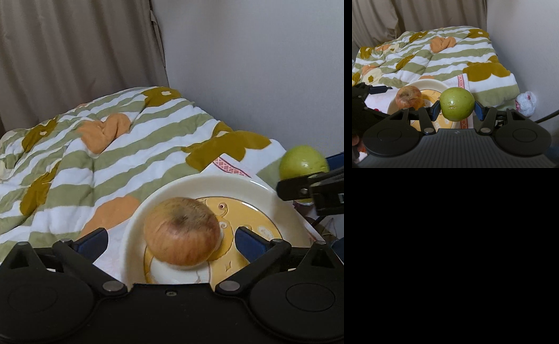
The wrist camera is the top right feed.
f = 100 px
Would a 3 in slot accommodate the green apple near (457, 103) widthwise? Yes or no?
yes
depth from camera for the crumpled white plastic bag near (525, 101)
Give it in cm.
The crumpled white plastic bag near (525, 101) sits about 47.1 cm away.
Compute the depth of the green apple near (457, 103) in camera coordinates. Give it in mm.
I'd estimate 116 mm.
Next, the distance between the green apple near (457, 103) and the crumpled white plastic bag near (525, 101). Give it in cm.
That's roughly 56.5 cm.
